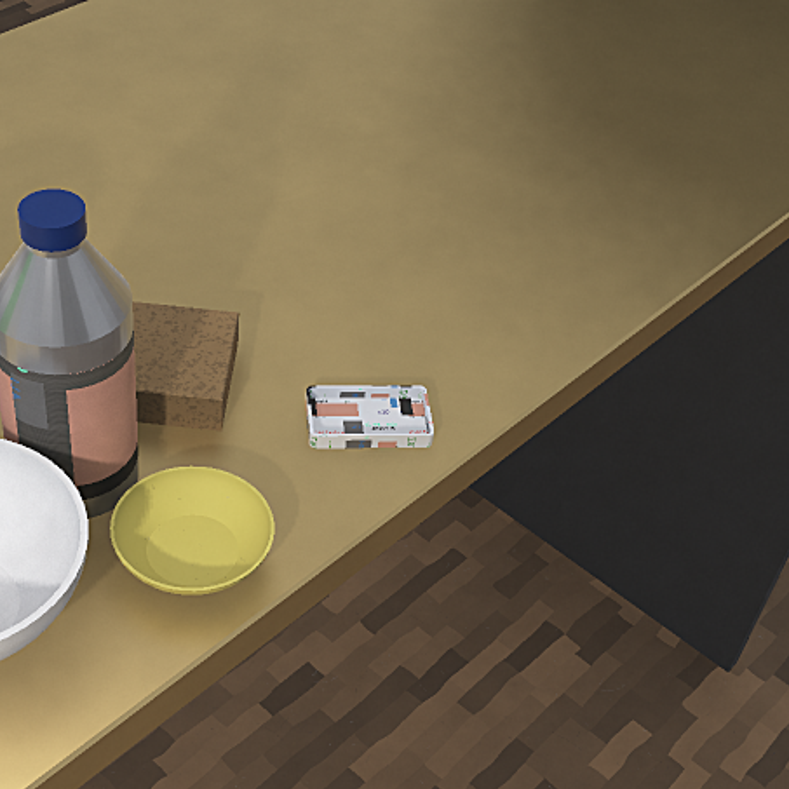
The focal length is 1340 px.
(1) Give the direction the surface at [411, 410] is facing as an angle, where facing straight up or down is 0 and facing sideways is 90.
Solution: 0 degrees
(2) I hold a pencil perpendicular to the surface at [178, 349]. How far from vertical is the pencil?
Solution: 0 degrees
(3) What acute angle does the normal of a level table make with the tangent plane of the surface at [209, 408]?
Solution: 1 degree
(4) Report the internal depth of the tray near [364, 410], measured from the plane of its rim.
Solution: 0.8 cm
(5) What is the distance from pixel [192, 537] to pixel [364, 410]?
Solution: 13.7 cm
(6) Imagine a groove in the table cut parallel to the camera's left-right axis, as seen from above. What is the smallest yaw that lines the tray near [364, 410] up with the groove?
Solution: 6 degrees
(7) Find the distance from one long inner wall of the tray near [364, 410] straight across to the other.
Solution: 3.7 cm
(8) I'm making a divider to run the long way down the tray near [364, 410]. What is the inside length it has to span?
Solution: 6.6 cm
